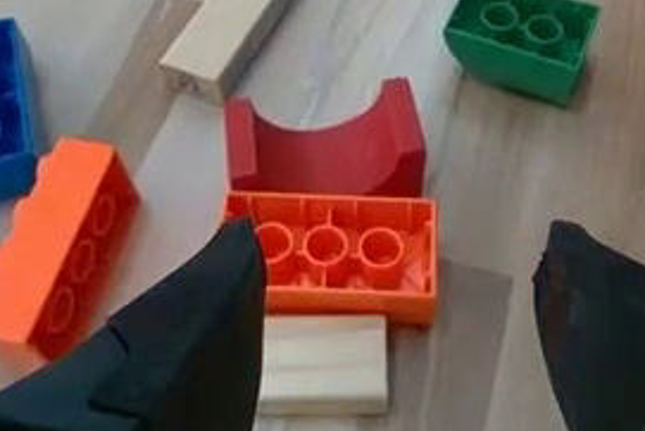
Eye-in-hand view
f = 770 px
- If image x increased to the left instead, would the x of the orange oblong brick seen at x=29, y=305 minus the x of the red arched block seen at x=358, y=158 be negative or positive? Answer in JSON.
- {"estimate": "positive"}
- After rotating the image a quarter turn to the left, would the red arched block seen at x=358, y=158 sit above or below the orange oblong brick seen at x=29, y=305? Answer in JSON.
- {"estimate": "above"}
